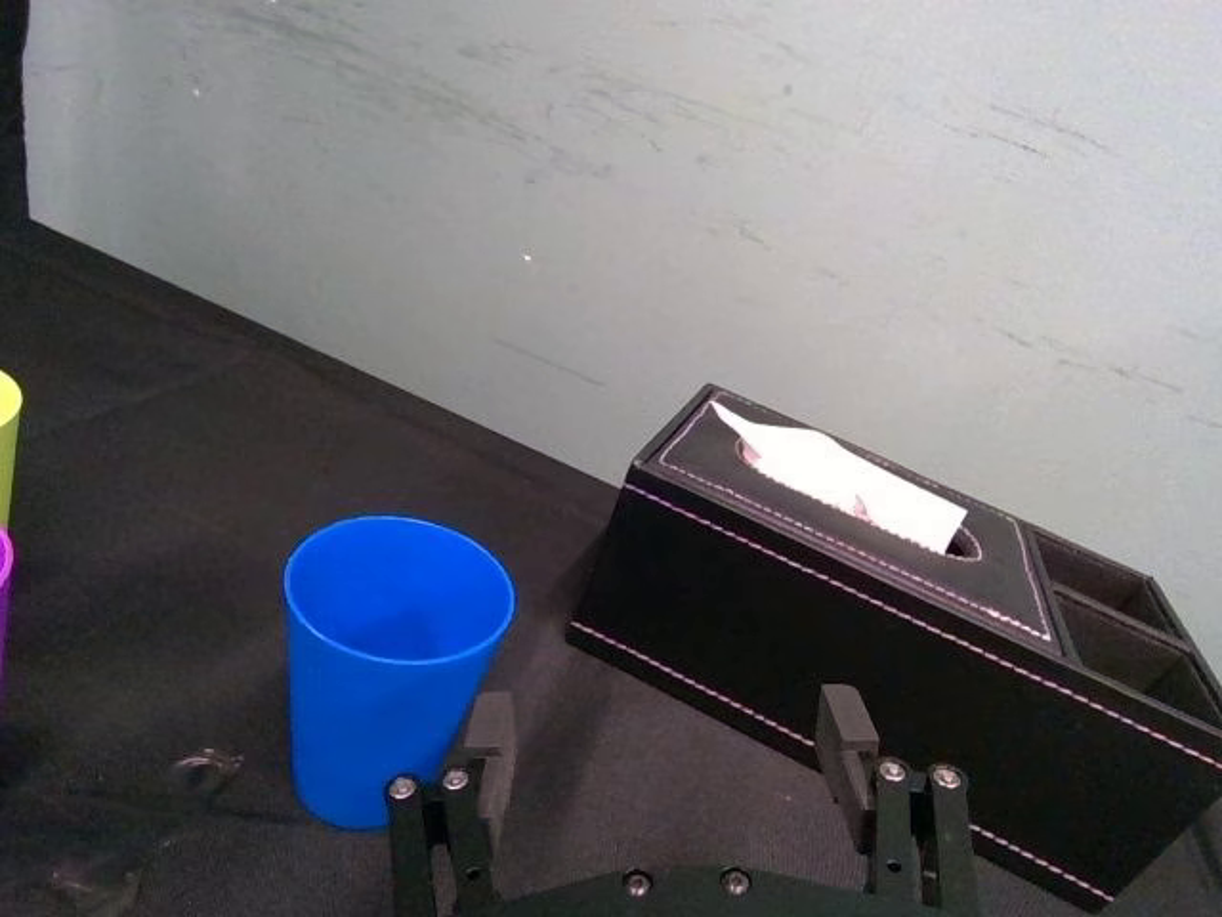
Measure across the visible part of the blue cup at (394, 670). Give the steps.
Physical size ≈ 5.4 cm
Opposite edges: (288, 675), (487, 667)
Size in pixels = √((487 - 288)² + (675 - 667)²) = 199 px
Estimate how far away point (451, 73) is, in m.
0.677
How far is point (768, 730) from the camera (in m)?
0.316
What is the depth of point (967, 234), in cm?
58.1
